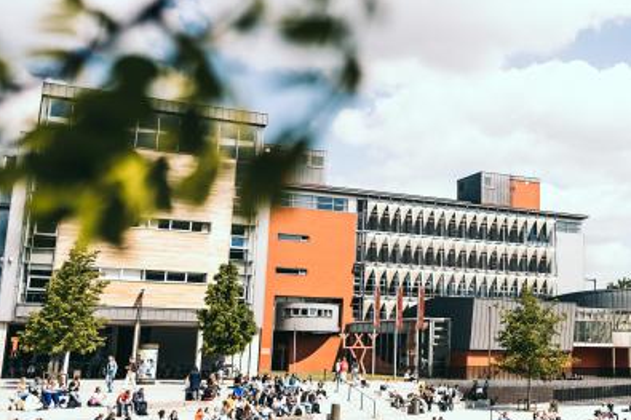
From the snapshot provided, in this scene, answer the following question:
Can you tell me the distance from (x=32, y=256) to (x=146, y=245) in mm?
7479

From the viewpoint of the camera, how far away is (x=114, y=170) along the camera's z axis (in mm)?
1655

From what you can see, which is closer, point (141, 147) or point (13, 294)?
point (141, 147)

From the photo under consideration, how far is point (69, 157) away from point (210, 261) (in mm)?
51713

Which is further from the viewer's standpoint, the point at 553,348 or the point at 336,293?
the point at 336,293

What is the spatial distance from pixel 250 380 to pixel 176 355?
15893 mm

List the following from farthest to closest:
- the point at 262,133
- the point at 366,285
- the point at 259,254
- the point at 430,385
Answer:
1. the point at 366,285
2. the point at 259,254
3. the point at 430,385
4. the point at 262,133

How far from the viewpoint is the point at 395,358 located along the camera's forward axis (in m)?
58.4

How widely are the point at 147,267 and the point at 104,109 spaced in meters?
51.3

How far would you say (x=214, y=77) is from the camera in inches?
72.1

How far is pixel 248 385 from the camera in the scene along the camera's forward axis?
36368 millimetres

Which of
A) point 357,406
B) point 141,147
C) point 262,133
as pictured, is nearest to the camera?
point 262,133

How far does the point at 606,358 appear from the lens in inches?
2469

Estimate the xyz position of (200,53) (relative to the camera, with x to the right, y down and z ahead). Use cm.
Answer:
(-30, -41, 180)

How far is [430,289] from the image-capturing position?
74062 millimetres

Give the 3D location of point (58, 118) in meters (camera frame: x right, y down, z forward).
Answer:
(-0.66, -0.24, 1.84)

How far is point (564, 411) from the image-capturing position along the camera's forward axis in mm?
40119

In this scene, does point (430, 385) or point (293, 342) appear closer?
point (430, 385)

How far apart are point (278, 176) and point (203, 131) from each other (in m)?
0.30

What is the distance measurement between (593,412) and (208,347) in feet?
82.9

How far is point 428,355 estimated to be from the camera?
5981 cm

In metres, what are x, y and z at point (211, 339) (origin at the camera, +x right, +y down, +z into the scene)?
(-6.83, 8.67, 46.45)

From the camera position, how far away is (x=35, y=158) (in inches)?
63.4
